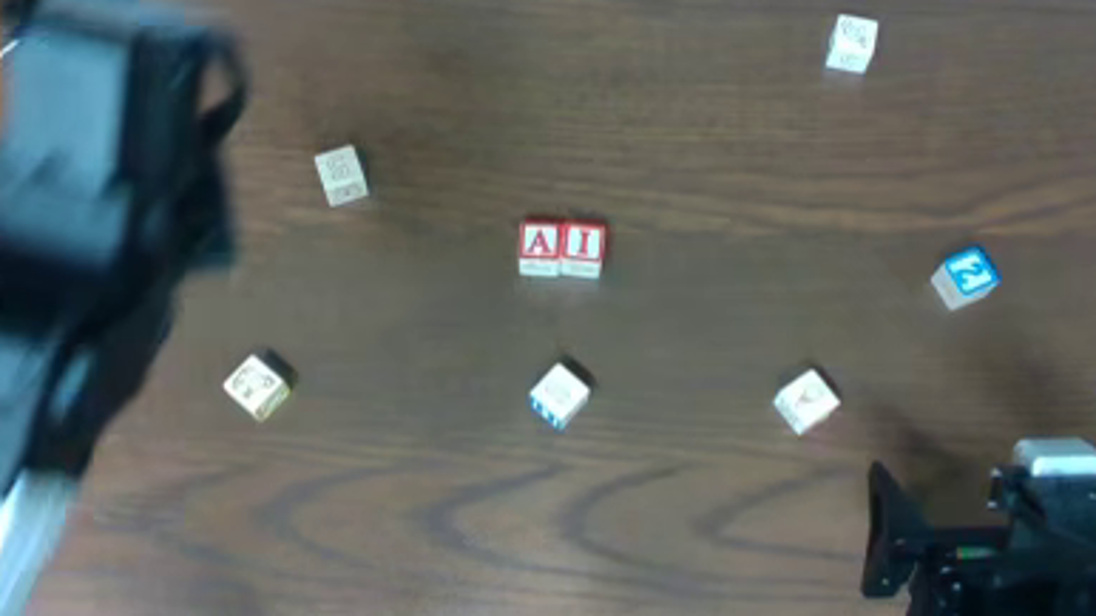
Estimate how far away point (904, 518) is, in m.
0.721
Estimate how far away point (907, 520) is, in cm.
71.8
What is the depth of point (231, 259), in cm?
57.8
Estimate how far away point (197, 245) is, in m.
0.571
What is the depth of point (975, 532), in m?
0.715
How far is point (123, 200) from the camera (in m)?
0.428
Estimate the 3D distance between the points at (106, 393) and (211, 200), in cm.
16.6
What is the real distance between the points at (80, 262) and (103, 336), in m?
0.044
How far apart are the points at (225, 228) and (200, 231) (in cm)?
1.1
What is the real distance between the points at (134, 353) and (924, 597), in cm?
47.1
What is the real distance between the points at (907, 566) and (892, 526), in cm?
2.9
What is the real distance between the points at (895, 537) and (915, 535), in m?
0.011
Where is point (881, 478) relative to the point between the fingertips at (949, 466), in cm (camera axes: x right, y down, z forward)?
-5.0, 0.3, -3.1
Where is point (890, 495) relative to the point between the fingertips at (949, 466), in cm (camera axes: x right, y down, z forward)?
-5.0, 1.0, -5.2
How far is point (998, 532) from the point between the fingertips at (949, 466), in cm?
8.5
